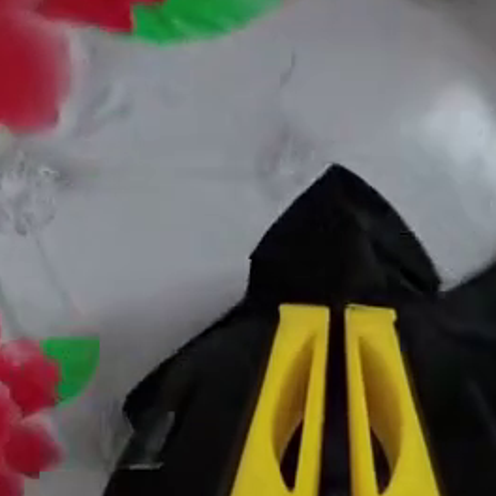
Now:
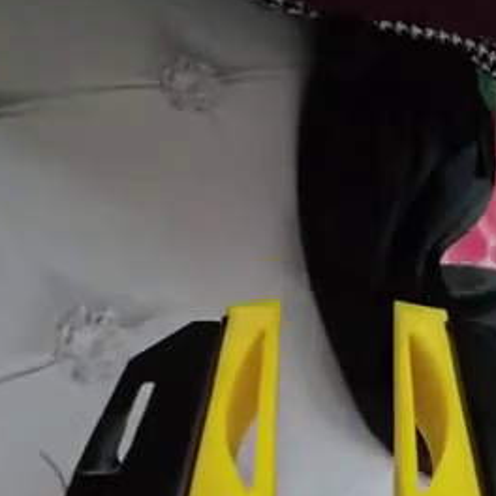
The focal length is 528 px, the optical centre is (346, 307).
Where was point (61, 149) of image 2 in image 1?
[485, 36]
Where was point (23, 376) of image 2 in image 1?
[451, 176]
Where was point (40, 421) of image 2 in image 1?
[456, 212]
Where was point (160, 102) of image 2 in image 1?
out of view
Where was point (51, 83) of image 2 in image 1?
out of view
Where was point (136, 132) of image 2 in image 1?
out of view
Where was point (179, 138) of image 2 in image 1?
out of view
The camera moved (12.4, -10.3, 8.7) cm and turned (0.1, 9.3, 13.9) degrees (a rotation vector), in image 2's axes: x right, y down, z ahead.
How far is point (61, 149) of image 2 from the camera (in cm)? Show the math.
Same point in image 1: (485, 36)
Lens distortion: too large to triangulate
Estimated depth: about 21.2 cm
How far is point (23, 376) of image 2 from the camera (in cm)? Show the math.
Same point in image 1: (451, 176)
Lens distortion: too large to triangulate
Estimated depth: about 19.0 cm
